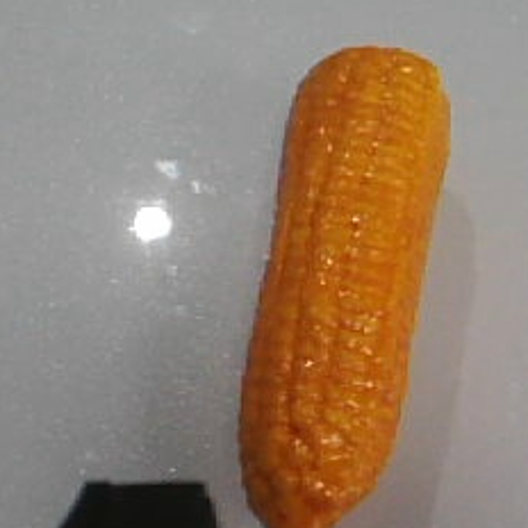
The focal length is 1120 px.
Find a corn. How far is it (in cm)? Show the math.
Location: (365, 146)
Edges: (263, 285), (418, 313)
Apparent size = √((418 − 263)² + (313 − 285)²) = 158 px
Actual size ≈ 3.8 cm
Distance from the camera = focal length × actual size / apparent size = 1120 × 3.8 / 158 = 26.9 cm
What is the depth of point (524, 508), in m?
0.28
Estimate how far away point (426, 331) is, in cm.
30.5
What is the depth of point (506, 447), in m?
0.29
